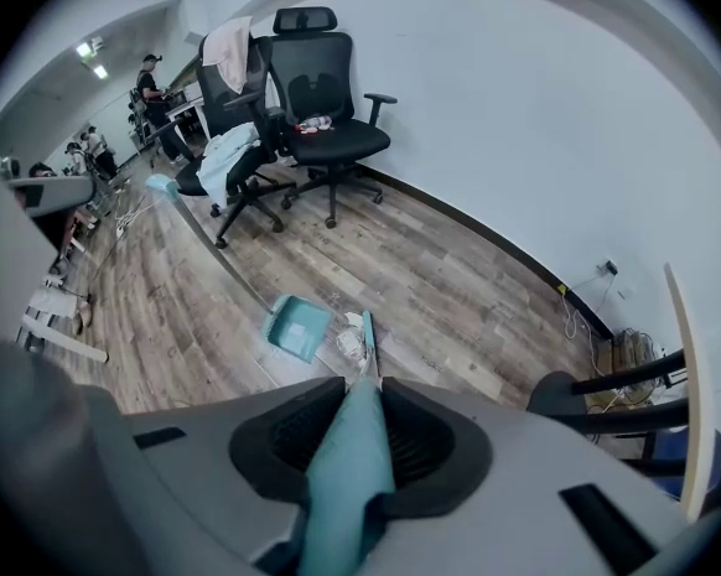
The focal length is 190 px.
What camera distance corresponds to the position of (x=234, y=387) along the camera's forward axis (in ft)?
2.219

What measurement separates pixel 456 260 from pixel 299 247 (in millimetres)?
920

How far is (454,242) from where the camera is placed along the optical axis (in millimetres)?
1078

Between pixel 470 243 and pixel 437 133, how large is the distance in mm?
701

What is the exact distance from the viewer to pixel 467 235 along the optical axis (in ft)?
3.643

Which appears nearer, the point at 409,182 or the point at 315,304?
the point at 315,304

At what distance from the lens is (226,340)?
0.773 m

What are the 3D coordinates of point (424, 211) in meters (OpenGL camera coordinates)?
(0.445, 0.539, -1.205)

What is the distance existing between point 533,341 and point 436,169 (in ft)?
3.847

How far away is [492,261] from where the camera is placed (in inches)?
39.96

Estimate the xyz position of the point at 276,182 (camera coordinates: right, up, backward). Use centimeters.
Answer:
(-56.5, 70.4, -109.5)

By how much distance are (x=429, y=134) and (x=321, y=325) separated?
3.973 ft

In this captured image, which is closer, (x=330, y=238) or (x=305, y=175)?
(x=330, y=238)

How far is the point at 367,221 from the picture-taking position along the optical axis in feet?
3.739

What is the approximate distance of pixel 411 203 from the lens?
1239mm

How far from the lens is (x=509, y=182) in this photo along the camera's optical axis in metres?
0.758

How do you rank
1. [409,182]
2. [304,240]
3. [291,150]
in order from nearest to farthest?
1. [291,150]
2. [304,240]
3. [409,182]

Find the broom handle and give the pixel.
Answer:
[343, 480]
